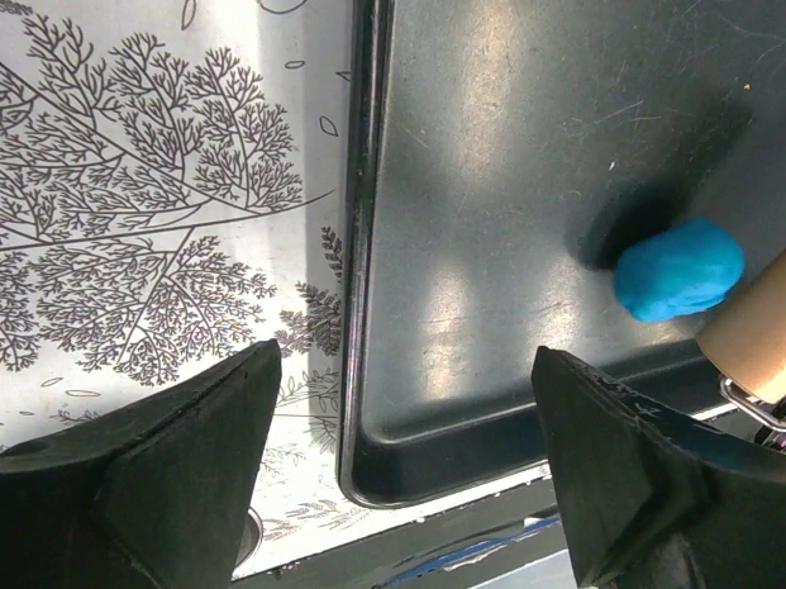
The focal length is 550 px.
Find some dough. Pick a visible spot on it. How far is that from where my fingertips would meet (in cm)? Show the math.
Where the fingertips would meet: pixel (404, 361), depth ~ 14.9 cm
Dough: pixel (679, 270), depth ~ 20.3 cm
Ahead = object depth - fingertip depth = 20.3 - 14.9 = 5.4 cm
Right of the fingertips ~ 10.2 cm
Down from the fingertips ~ -2.7 cm
Distance = sqrt(ahead**2 + right**2 + down**2) = sqrt(5.4**2 + 10.2**2 + (-2.7)**2) = 11.9 cm
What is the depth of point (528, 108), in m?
0.17
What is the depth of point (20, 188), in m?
0.12
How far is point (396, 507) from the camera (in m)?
0.23
